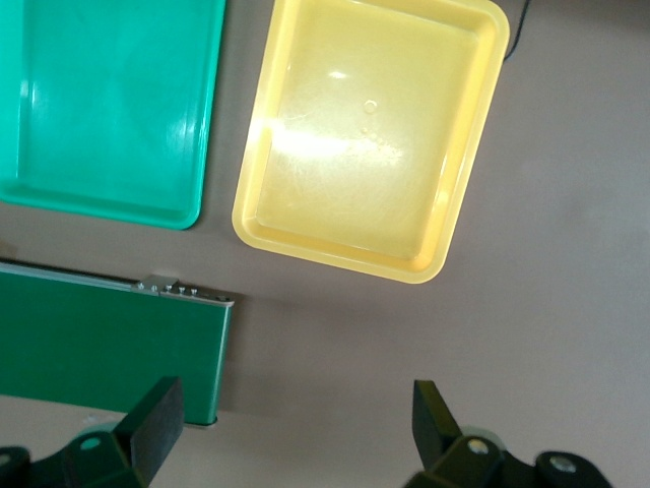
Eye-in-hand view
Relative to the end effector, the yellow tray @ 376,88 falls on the right.
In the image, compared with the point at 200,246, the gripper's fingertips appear lower.
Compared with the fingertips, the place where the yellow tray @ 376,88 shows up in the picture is higher.
